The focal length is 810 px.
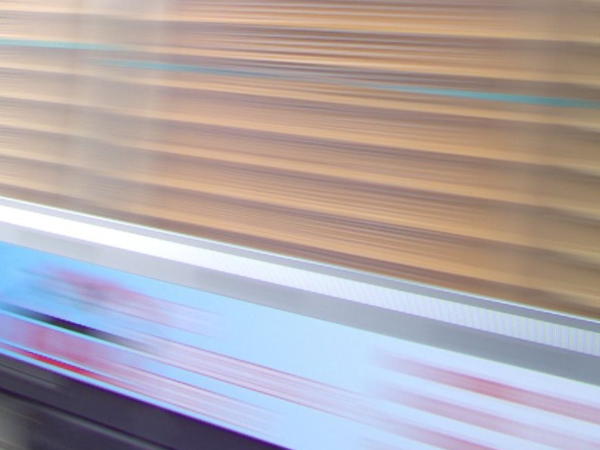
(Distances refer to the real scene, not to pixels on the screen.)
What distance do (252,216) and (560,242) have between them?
27.8 inches

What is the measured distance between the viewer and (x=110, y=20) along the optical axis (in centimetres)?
207

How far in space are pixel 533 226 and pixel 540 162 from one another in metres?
0.13

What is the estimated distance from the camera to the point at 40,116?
7.38 feet

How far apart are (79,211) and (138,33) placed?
51cm

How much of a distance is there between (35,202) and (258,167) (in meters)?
0.76

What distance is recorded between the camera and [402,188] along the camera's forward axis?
6.12 ft

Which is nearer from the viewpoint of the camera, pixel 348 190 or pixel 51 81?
pixel 348 190

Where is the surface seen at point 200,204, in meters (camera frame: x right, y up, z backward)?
(-0.25, 0.05, -2.01)

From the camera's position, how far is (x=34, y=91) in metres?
2.24

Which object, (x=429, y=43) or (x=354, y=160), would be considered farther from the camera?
(x=354, y=160)

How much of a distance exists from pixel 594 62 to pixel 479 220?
1.34 feet

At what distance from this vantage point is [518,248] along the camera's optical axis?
163cm

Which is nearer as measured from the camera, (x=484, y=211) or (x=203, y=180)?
(x=484, y=211)

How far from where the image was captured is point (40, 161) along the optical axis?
223 cm

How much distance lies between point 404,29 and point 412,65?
0.42 ft

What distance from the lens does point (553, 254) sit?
1612 millimetres

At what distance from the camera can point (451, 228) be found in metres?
1.82

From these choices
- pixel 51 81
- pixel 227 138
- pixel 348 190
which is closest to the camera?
pixel 348 190

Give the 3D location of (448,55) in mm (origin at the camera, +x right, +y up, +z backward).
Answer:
(308, 344, -1710)

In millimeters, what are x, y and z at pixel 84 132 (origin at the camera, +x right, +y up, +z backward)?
(-607, 248, -2201)

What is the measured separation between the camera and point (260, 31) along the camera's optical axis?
6.38 ft

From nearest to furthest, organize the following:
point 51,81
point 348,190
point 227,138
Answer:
point 348,190 < point 227,138 < point 51,81
